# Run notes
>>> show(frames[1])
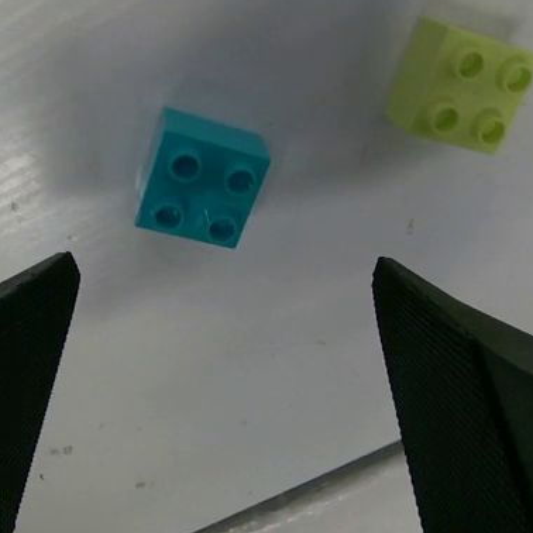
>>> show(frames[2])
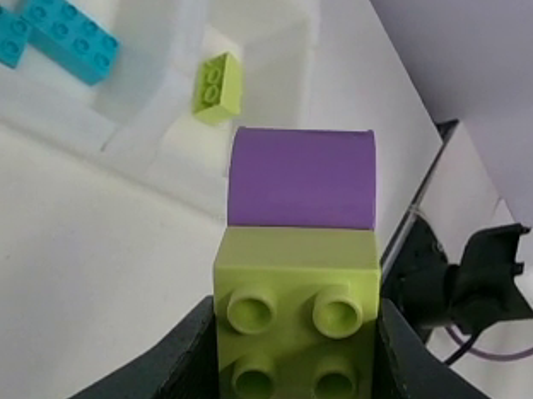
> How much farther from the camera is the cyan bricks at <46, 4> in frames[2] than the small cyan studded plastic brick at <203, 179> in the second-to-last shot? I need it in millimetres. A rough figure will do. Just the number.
261
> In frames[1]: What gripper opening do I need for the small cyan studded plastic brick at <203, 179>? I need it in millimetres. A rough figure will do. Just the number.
31
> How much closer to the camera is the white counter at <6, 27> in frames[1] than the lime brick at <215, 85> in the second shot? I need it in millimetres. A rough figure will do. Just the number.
370
